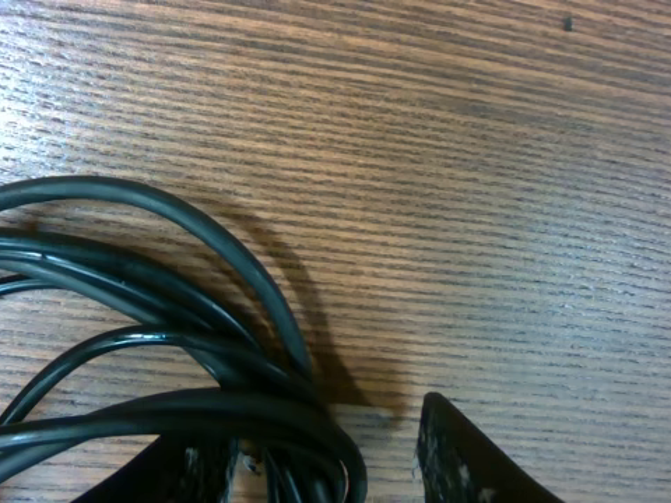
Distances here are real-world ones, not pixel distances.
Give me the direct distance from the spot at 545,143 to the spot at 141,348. about 3.8 inches
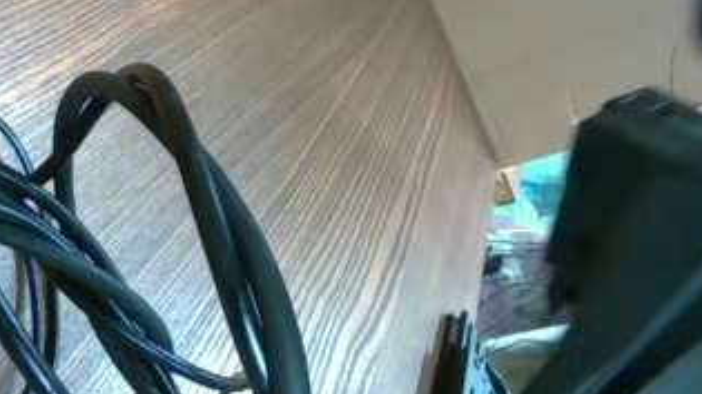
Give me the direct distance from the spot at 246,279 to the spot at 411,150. about 23.4 inches
